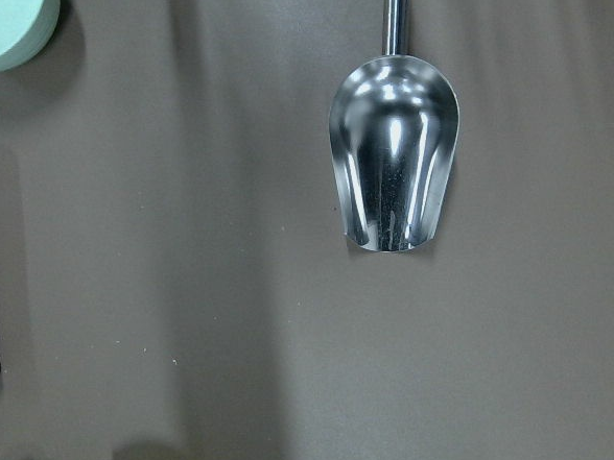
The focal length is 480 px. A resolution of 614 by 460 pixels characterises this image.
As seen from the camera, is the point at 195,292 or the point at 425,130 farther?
the point at 195,292

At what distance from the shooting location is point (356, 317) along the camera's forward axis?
39.1 centimetres

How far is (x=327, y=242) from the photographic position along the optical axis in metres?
0.397

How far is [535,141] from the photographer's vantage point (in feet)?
1.264

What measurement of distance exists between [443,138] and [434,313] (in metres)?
0.139

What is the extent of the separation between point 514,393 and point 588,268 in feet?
0.378

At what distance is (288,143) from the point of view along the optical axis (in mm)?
403

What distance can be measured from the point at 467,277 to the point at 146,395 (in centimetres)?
28.0

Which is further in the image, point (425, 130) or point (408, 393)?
point (408, 393)

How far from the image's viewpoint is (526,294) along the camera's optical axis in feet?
1.250

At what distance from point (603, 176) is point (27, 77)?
0.490 meters

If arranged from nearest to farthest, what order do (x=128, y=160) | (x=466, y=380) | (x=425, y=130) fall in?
(x=425, y=130), (x=466, y=380), (x=128, y=160)

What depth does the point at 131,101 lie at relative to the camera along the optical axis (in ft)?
1.363

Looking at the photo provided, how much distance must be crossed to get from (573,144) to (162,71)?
0.345 m

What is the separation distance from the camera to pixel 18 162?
42.2 centimetres

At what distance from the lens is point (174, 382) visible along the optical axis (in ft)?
1.316

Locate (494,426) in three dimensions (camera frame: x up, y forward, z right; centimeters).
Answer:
(-15.5, 37.8, 14.8)

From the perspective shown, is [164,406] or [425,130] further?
[164,406]

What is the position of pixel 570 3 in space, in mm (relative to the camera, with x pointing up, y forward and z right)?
(184, 388, 214)

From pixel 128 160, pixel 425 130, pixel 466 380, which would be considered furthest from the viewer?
pixel 128 160

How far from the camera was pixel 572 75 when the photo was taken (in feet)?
1.263

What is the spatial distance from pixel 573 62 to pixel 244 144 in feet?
0.904

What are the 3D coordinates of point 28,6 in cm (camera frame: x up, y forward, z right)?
(19.4, 42.2, -24.2)
